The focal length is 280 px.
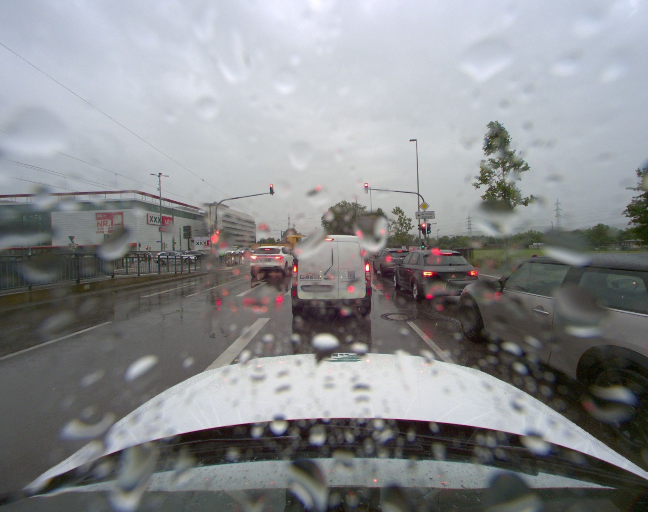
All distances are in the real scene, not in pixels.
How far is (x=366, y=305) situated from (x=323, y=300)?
0.90 metres

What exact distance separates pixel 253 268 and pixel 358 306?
971cm

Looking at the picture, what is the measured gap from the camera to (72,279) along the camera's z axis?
31.1ft

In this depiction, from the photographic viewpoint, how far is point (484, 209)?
56.4ft

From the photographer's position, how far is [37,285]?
8.35 metres

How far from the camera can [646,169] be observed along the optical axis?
28.4 m

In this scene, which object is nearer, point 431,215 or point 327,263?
point 327,263

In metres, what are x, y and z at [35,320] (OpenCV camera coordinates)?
(-7.86, 1.73, 8.14)

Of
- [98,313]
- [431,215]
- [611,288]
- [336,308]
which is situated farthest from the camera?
[431,215]

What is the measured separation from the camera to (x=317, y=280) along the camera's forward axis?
19.4 ft

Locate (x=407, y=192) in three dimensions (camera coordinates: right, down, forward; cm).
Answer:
(693, -517, 2278)

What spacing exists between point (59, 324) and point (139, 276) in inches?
145

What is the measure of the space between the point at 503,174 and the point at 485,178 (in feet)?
3.66

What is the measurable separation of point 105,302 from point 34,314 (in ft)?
10.6

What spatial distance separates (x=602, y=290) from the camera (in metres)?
2.76

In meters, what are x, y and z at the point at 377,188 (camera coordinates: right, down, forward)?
(4.54, -5.56, 23.16)

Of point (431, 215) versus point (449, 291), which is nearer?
point (449, 291)

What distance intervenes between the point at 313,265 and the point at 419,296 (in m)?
3.16

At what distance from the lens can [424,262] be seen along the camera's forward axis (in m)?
7.34

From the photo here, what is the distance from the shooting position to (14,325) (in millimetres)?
7639

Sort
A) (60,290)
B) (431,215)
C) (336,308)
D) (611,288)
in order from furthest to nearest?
(431,215) > (60,290) > (336,308) > (611,288)

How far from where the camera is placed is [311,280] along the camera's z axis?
592 cm

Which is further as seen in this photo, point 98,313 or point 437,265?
point 98,313
